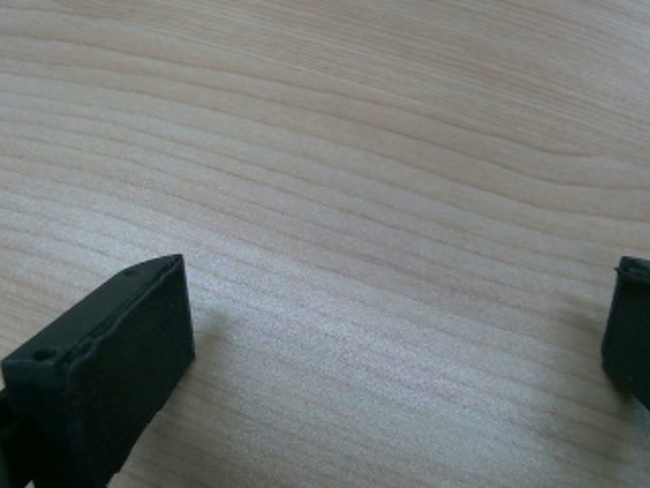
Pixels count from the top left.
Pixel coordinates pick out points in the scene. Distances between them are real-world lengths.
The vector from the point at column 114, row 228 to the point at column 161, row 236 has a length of 13mm.
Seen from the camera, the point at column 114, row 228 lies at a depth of 121mm.
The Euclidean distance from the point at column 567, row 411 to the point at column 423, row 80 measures 100mm.
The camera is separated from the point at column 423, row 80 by 135mm.
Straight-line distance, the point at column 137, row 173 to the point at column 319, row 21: 78mm.
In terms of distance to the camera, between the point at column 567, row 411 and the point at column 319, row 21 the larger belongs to the point at column 319, row 21.
